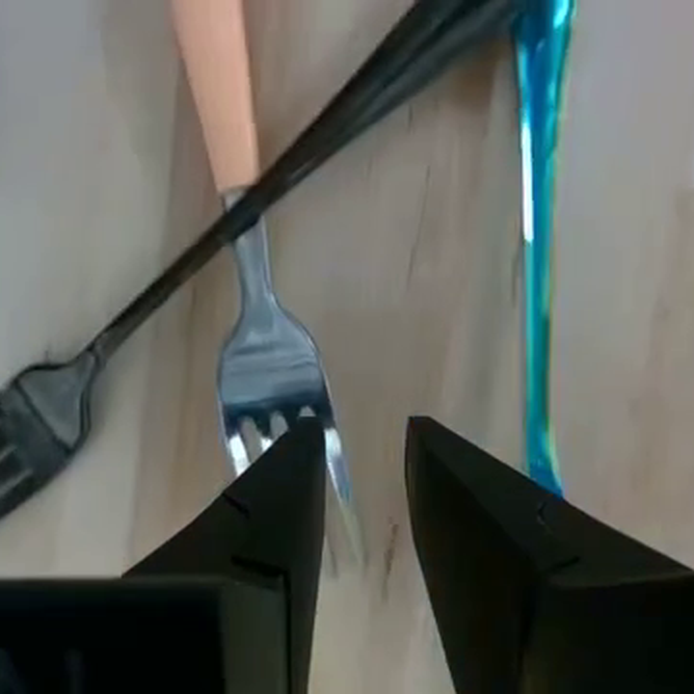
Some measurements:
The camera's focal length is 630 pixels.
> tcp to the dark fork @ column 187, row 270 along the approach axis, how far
50 millimeters
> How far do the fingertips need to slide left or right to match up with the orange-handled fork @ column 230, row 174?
left by 31 millimeters
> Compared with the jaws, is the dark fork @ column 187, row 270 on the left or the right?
left
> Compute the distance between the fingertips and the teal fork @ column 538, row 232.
67 millimeters
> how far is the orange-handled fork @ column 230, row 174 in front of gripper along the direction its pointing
54 millimeters
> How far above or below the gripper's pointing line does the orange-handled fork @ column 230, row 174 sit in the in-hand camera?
up by 41 millimeters
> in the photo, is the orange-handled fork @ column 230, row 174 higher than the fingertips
yes
